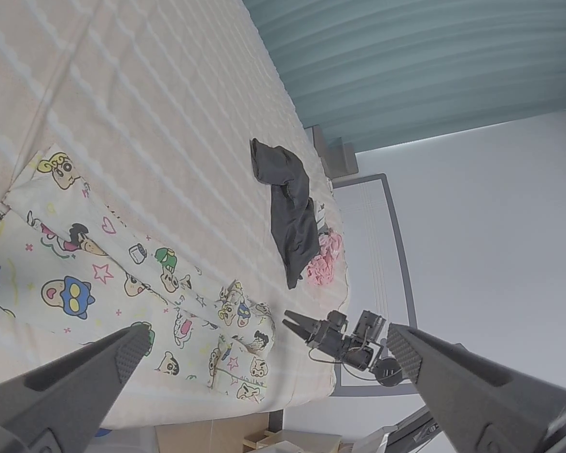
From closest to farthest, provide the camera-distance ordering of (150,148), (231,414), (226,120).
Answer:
(150,148) → (231,414) → (226,120)

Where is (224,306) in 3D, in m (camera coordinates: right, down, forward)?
(-0.108, 0.151, 0.453)

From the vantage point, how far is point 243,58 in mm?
794

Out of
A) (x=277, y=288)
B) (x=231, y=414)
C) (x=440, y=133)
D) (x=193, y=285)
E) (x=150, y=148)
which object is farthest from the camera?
(x=440, y=133)

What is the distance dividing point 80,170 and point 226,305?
0.333m

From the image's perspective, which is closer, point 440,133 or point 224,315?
point 224,315

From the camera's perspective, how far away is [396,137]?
1.944 metres

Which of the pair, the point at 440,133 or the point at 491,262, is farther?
the point at 440,133

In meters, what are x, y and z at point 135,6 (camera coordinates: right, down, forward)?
(-0.280, -0.422, 0.323)

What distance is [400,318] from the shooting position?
1336 millimetres

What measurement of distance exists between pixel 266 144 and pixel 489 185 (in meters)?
1.667

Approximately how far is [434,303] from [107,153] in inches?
63.54

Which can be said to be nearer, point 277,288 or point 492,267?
point 277,288

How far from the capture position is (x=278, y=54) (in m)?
1.358

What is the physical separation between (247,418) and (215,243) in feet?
4.067

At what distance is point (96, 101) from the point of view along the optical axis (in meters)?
0.267

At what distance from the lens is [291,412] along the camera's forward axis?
131.9cm

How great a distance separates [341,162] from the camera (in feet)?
6.568

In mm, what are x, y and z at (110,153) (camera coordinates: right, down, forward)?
(-240, -99, 292)

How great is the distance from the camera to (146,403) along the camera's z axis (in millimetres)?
279

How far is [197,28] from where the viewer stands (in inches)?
20.62

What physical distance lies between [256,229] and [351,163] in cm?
155.9

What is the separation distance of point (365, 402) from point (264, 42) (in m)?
2.151
